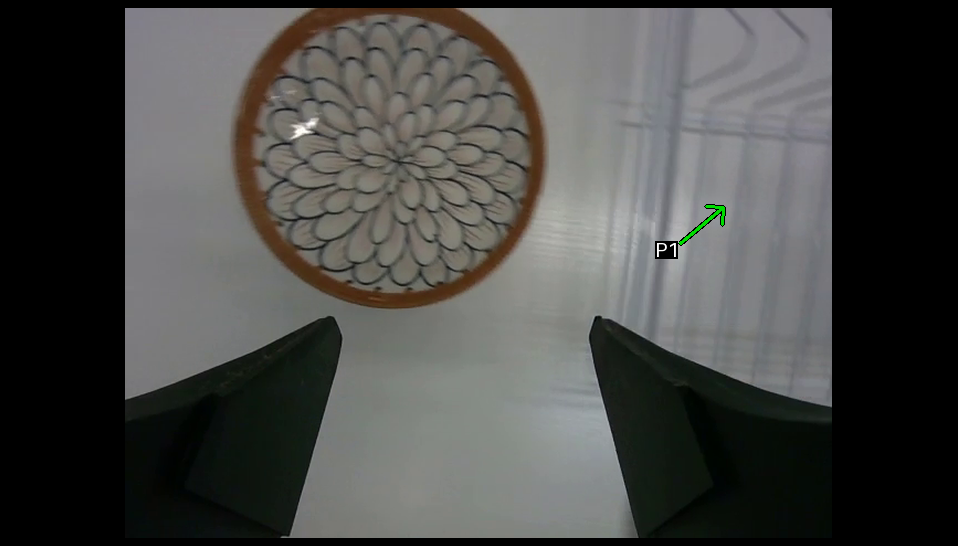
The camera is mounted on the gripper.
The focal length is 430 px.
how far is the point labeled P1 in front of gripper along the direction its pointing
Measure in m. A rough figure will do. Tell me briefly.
The axial distance from the jaws to the point labeled P1 is 0.16 m.
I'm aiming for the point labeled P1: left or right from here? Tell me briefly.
To center on the point labeled P1, the arm must translate right.
